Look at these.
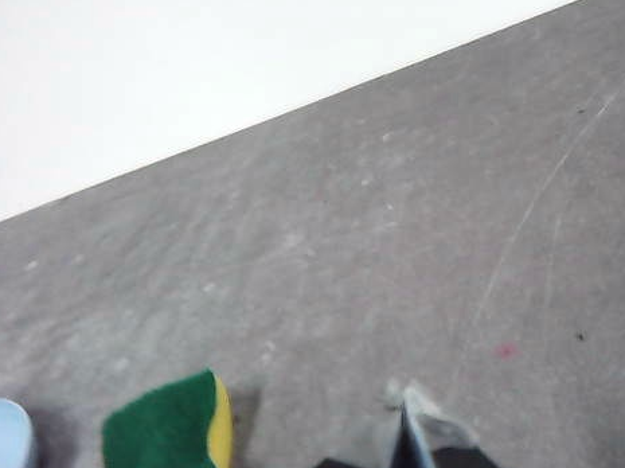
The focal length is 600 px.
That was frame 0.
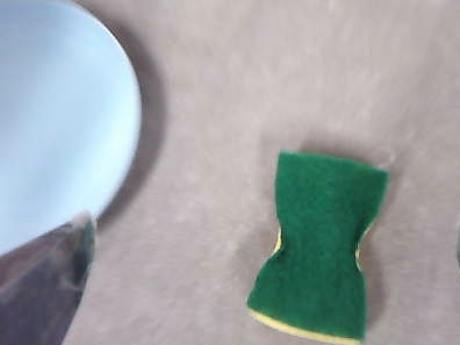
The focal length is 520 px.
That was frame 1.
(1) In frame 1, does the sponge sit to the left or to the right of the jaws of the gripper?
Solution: Right.
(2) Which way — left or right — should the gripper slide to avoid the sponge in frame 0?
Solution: Right.
